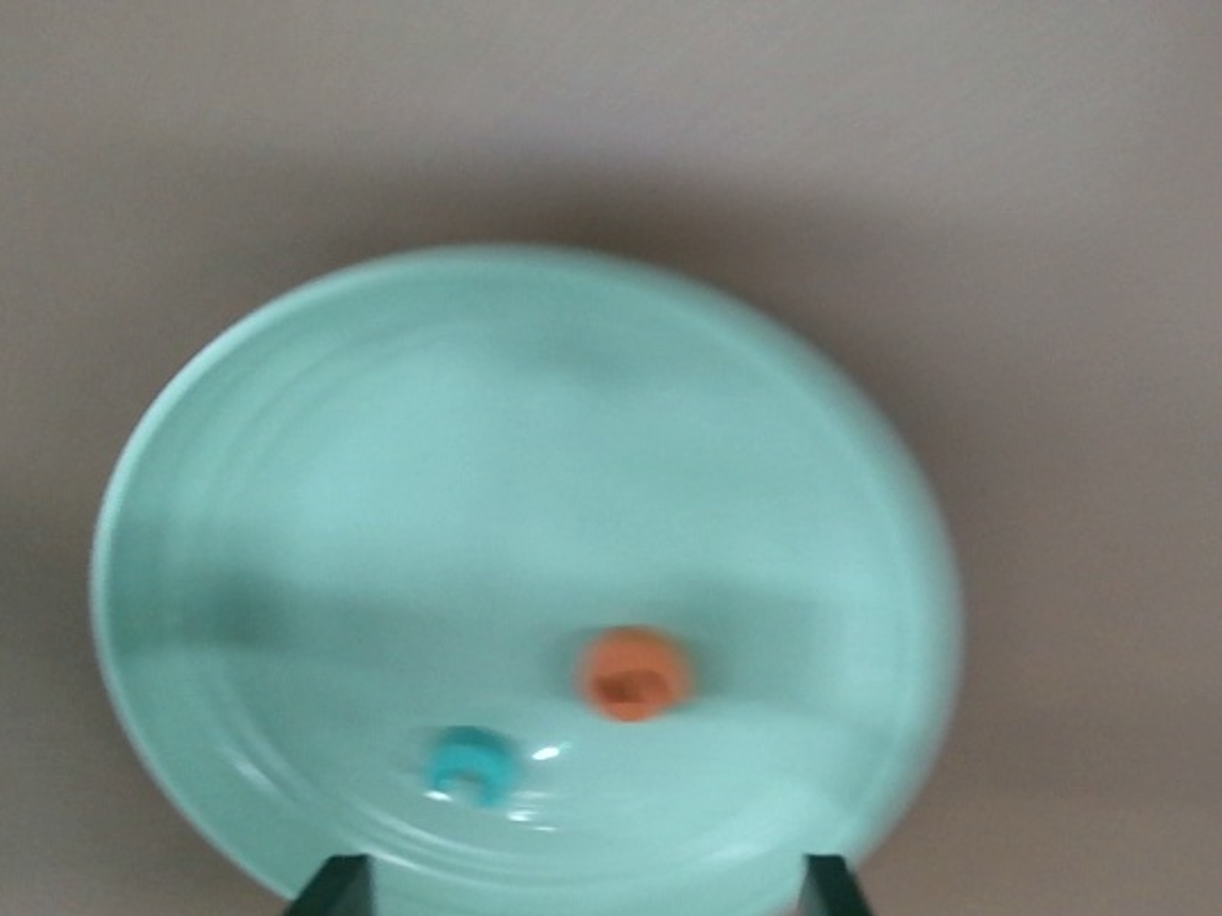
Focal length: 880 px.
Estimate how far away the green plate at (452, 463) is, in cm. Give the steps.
Actual size ≈ 20.9 cm
Opposite edges: (94, 608), (957, 608)
Size in the image = 957 - 94 = 863 px
Depth = focal length · actual size / size in the image = 880 · 20.9 / 863 = 21.3 cm
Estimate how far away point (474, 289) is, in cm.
17.9
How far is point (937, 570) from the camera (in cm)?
22.2
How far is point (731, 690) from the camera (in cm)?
23.2
